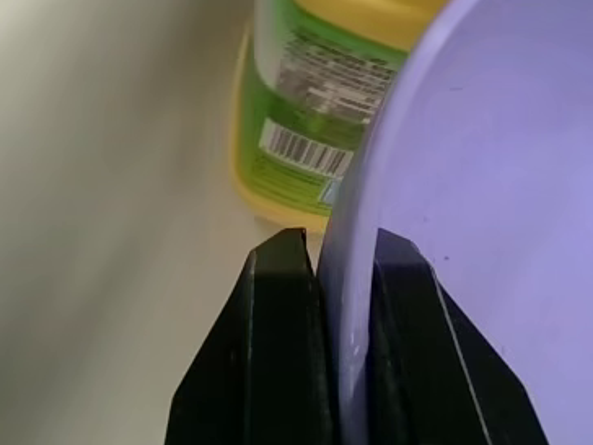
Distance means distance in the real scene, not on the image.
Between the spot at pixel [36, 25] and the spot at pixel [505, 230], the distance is 22.4 cm.
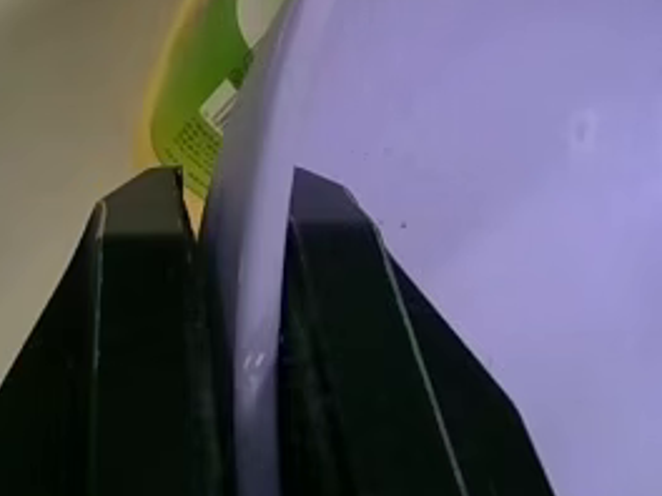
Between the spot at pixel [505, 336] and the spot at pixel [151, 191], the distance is 7.0 cm.
